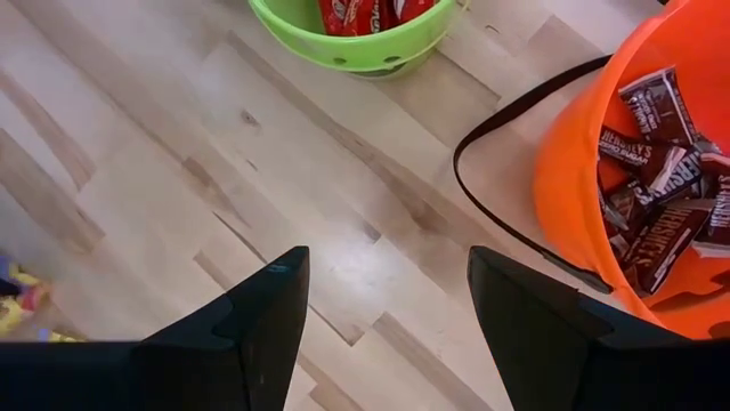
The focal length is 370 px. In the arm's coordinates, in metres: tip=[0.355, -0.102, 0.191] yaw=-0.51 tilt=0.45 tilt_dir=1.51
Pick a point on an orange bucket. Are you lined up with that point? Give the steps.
Orange bucket: at (680, 39)
Going straight down, the gripper lands at: (426, 236)
Offset right in the picture ≈ 0.142 m
Offset up in the picture ≈ 0.114 m
Picture right, in the arm's axes = (cos(yaw), sin(yaw)) = (cos(-0.51), sin(-0.51)) = (0.873, -0.488)
Picture up, in the arm's axes = (-sin(yaw), cos(yaw)) = (0.488, 0.873)
Move = offset right × picture right + offset up × picture up = 0.142 × (0.873, -0.488) + 0.114 × (0.488, 0.873) = (0.180, 0.030) m
Goal = tip + move = (0.355, -0.102) + (0.180, 0.030) = (0.535, -0.072) m
Distance to move = √(0.180² + 0.030²) = 0.182 m
Lined up (within 0.02 m)? 0.182 ≥ 0.02, so no
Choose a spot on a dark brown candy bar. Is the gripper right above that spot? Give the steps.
Dark brown candy bar: at (650, 96)
Going straight down, the gripper lands at: (426, 236)
Offset right in the picture ≈ 0.155 m
Offset up in the picture ≈ 0.099 m
Picture right, in the arm's axes = (cos(yaw), sin(yaw)) = (cos(-0.51), sin(-0.51)) = (0.873, -0.488)
Picture up, in the arm's axes = (-sin(yaw), cos(yaw)) = (0.488, 0.873)
Move = offset right × picture right + offset up × picture up = 0.155 × (0.873, -0.488) + 0.099 × (0.488, 0.873) = (0.184, 0.011) m
Goal = tip + move = (0.355, -0.102) + (0.184, 0.011) = (0.539, -0.091) m
Distance to move = √(0.184² + 0.011²) = 0.184 m
Lined up (within 0.02 m)? 0.184 ≥ 0.02, so no
